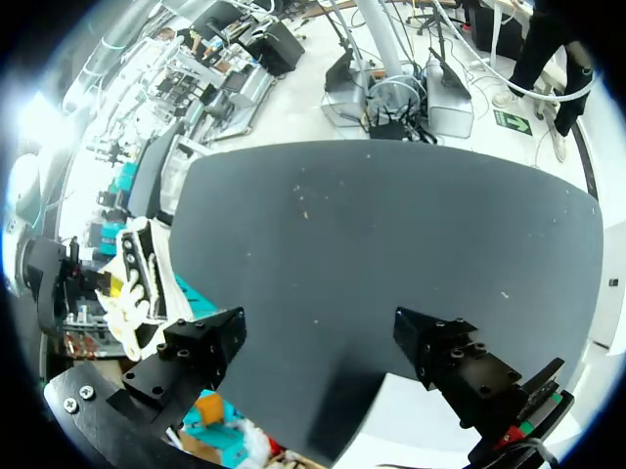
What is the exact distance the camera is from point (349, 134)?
3.551 ft

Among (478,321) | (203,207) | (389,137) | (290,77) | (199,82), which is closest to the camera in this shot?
(478,321)

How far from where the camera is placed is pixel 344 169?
33.6cm

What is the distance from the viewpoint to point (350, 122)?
1.034 m

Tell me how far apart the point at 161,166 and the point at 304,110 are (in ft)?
3.695

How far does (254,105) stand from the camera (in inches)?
64.76

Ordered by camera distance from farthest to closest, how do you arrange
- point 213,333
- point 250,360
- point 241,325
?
1. point 250,360
2. point 241,325
3. point 213,333

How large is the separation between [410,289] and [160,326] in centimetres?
31.0

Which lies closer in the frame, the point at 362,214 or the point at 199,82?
the point at 362,214

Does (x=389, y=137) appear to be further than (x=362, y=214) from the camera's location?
Yes

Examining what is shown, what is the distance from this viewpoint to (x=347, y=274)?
1.005 feet

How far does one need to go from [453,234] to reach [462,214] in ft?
0.109

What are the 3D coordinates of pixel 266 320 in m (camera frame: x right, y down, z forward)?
(-0.098, 0.155, 0.365)

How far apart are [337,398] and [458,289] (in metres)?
0.260

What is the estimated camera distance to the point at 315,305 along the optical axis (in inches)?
12.75

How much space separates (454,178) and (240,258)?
0.427 m

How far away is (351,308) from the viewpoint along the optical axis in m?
0.296

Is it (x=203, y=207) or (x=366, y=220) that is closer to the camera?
(x=366, y=220)

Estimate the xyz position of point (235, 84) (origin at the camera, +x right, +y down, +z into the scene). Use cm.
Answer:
(-77.8, -145.9, 141.6)

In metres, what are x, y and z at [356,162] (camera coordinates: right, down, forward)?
(0.064, -0.130, 0.327)

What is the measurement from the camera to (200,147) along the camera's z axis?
3.858 ft

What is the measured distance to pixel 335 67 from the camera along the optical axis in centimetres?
76.0

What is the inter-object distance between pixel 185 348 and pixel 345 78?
4.136 feet
